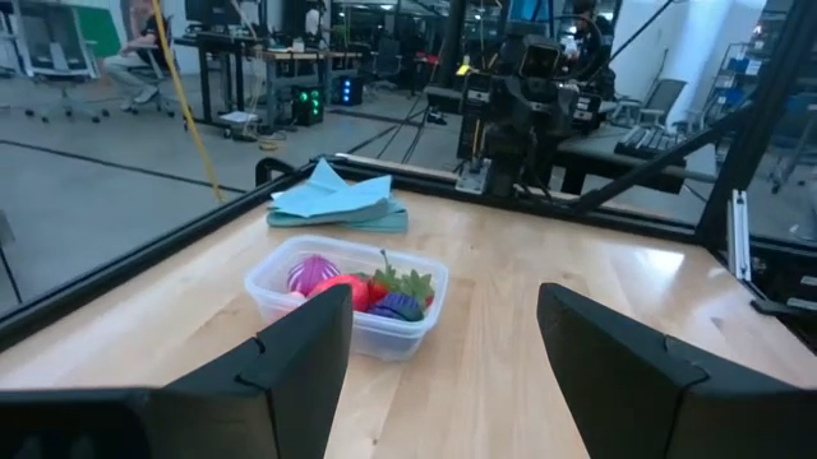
Ignoring sideways offset, the produce @ (315, 269) is ahead of the fingertips along the tool axis by 276 mm.
Relative to my fingers, the produce @ (315, 269) is on my left.
